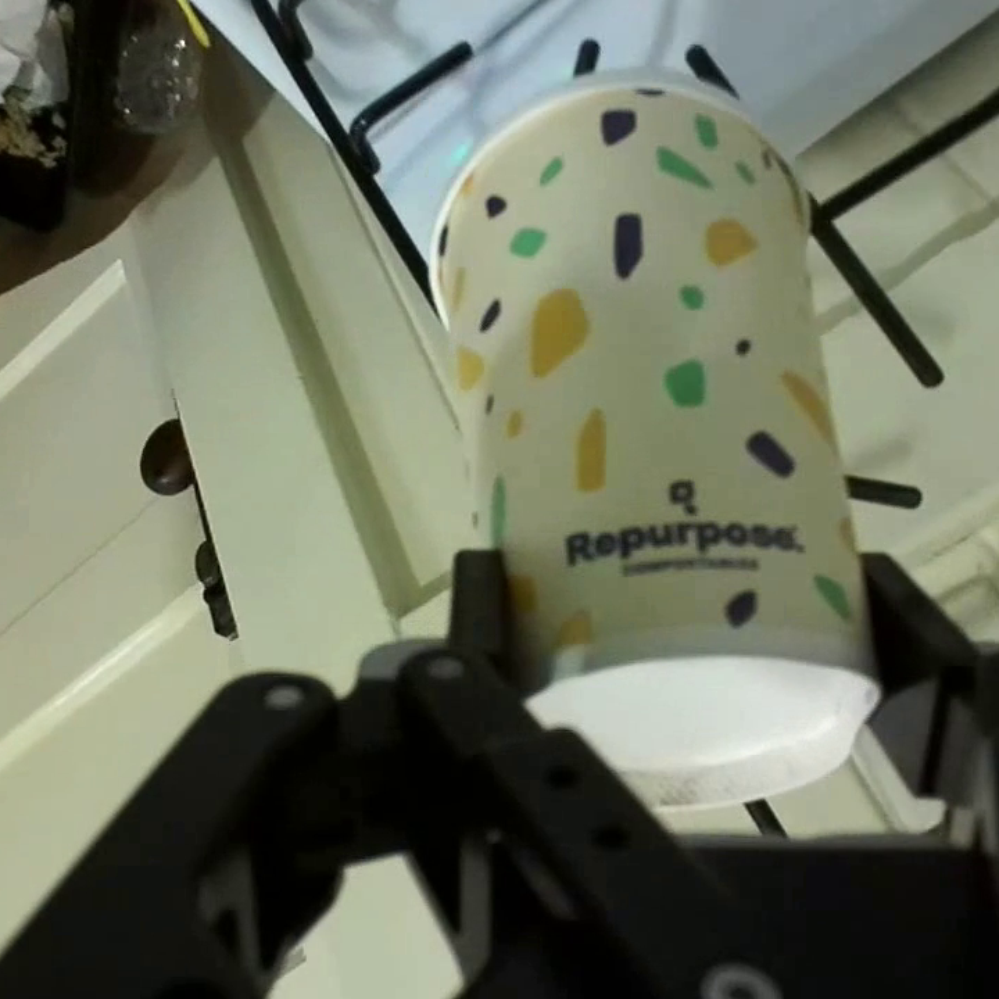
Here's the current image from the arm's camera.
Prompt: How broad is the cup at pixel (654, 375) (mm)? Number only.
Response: 60

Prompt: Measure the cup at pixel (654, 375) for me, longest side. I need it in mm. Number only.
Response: 134

